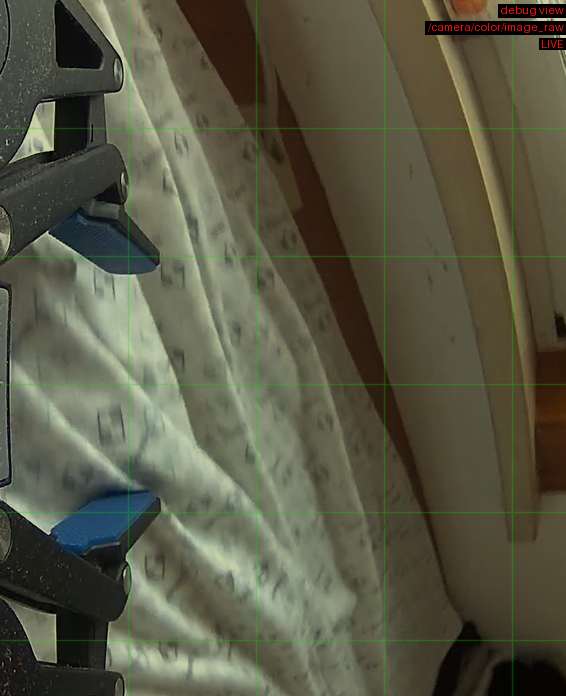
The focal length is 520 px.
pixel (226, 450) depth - 21.1 cm
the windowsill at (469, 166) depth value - 25.9 cm
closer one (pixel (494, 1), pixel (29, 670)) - Pixel (29, 670)
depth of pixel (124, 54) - 17.4 cm
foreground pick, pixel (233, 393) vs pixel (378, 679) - Pixel (233, 393)
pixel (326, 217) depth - 34.0 cm
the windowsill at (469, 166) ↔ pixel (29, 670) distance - 28.6 cm
